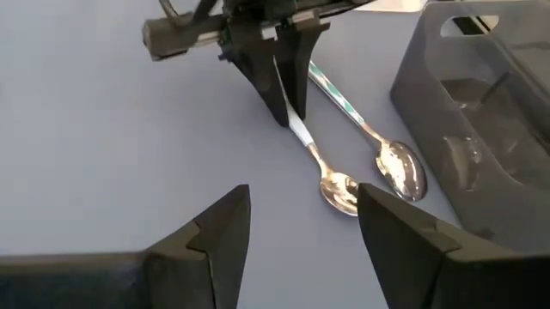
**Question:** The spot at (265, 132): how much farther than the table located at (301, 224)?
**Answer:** 4.3 cm.

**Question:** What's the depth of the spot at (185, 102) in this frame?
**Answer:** 25.9 cm.

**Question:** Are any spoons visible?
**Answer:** Yes, there are spoons in view.

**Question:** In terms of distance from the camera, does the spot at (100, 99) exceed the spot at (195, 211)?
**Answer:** Yes.

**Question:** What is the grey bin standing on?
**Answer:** The grey bin is on the table.

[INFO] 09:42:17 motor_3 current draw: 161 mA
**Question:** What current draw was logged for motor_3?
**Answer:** The logged current draw for motor_3 was 161 mA.

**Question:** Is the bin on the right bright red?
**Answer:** No, it's grey.

